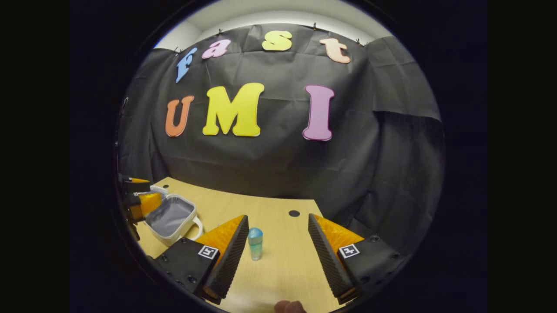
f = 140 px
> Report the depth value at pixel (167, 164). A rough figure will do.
783 mm
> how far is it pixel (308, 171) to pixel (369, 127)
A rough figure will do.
492 mm
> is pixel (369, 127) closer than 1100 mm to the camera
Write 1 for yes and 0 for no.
1
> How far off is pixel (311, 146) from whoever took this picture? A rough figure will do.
686 mm
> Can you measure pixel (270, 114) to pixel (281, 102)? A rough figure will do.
93 mm
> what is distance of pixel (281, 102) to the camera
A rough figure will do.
640 mm
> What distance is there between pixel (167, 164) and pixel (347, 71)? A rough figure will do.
1446 mm
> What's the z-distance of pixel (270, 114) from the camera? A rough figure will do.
652 mm
